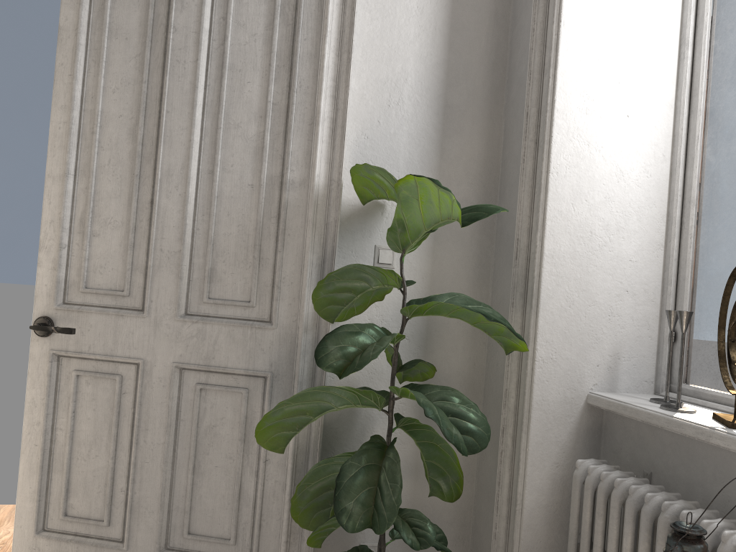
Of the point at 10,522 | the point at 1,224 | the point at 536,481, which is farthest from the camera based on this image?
the point at 1,224

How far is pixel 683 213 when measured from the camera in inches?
84.7

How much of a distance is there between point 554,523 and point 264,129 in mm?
1681

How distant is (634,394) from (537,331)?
15.8 inches

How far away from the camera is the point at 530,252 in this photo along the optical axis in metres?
2.13

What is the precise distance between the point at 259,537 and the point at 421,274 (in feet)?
3.62

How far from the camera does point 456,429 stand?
5.68 ft

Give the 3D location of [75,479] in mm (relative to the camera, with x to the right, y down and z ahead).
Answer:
(-1097, 743, 2387)

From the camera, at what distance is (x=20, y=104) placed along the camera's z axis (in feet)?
122

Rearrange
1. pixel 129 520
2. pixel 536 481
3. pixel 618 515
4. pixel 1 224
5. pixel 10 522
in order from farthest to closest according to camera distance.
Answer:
pixel 1 224
pixel 10 522
pixel 129 520
pixel 536 481
pixel 618 515

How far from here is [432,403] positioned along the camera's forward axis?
177 cm

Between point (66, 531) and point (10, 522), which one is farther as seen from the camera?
point (10, 522)

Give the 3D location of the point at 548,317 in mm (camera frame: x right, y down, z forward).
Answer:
(588, 117, 2073)

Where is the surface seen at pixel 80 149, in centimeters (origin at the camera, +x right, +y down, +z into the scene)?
(-109, -50, 242)

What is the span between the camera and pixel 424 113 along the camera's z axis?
2.35 metres

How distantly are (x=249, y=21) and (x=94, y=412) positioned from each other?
1.56 metres

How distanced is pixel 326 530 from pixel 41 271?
1441mm

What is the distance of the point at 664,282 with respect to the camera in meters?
2.17

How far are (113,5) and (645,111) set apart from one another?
6.50 feet

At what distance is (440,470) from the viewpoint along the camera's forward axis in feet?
6.74

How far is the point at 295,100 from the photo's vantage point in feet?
7.46

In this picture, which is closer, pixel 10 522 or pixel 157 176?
pixel 157 176
